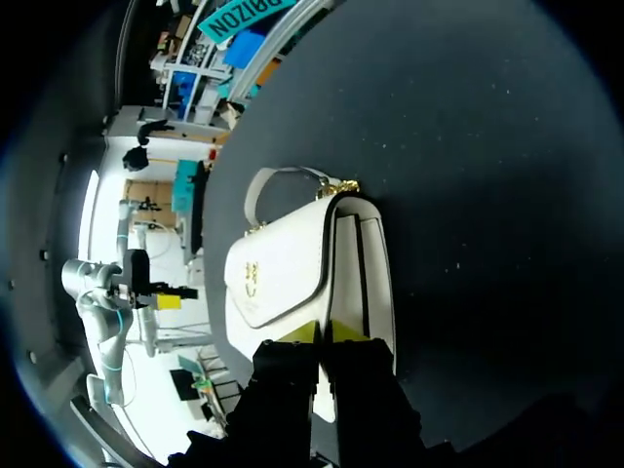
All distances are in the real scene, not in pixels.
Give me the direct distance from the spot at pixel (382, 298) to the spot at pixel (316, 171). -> around 132 mm
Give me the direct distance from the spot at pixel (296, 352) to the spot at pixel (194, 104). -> around 4105 mm
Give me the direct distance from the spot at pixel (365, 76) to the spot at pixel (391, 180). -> around 116 mm
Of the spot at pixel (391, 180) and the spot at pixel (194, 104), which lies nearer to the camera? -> the spot at pixel (391, 180)
